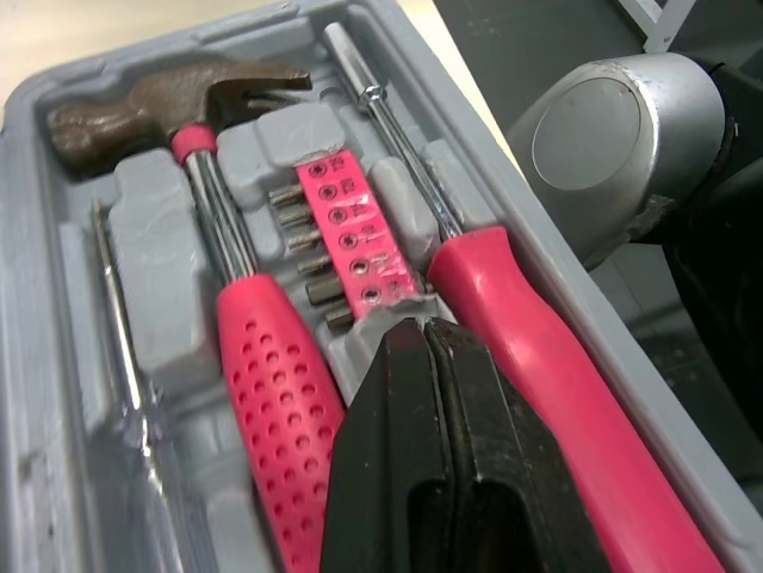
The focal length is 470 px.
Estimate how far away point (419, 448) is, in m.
0.060
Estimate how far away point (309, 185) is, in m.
0.118
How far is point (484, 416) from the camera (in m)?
0.064
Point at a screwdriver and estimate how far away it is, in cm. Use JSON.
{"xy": [645, 528], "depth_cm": 7.8}
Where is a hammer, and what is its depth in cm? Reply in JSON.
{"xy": [284, 396], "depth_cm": 9.3}
